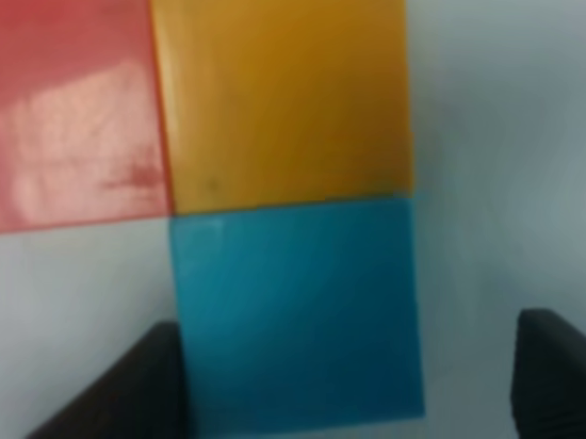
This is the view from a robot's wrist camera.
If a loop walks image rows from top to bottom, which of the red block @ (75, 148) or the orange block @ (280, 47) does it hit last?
the red block

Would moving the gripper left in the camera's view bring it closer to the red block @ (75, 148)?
yes

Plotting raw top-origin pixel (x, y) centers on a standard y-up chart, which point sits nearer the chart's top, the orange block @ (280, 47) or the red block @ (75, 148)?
the red block

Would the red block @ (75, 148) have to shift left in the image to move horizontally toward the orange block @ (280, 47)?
no

